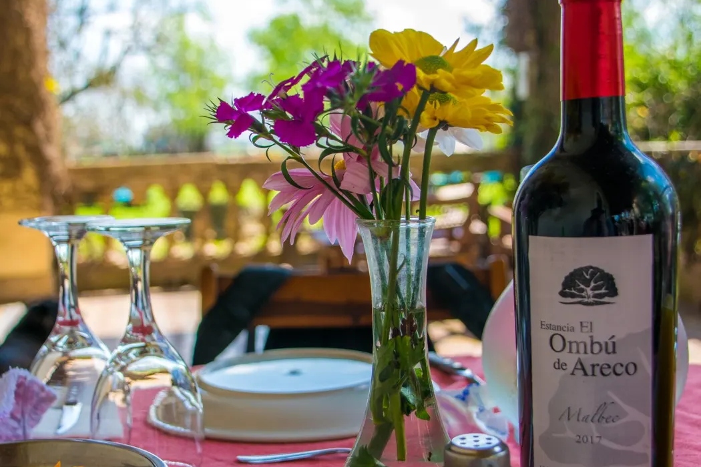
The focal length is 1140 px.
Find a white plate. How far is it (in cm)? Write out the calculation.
Pixel: (286, 395)
Opposite edges: (202, 401), (368, 387)
Size in pixels = √((368 - 202)² + (401 - 387)²) = 167 px
True size ≈ 13.6 cm
Distance from the camera = focal length × true size / size in pixels = 1140 × 13.6 / 167 = 92.8 cm
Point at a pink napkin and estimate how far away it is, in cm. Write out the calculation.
Pixel: (471, 412)
Opposite edges: (436, 396), (509, 429)
Size in pixels = √((509 - 436)² + (429 - 396)²) = 80 px
True size ≈ 6.7 cm
Distance from the camera = focal length × true size / size in pixels = 1140 × 6.7 / 80 = 95.5 cm
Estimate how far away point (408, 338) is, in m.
0.74
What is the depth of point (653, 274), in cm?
71.4
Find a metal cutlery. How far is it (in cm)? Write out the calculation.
Pixel: (291, 455)
Opposite edges: (238, 460), (350, 450)
Size in pixels = √((350 - 238)² + (460 - 450)²) = 112 px
True size ≈ 8.5 cm
Distance from the camera = focal length × true size / size in pixels = 1140 × 8.5 / 112 = 86.5 cm
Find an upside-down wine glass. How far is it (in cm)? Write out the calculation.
Pixel: (68, 337)
Opposite edges: (66, 215), (70, 436)
Size in pixels = √((70 - 66)² + (436 - 215)²) = 221 px
True size ≈ 17.9 cm
Distance from the camera = focal length × true size / size in pixels = 1140 × 17.9 / 221 = 92.3 cm
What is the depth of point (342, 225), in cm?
78.6
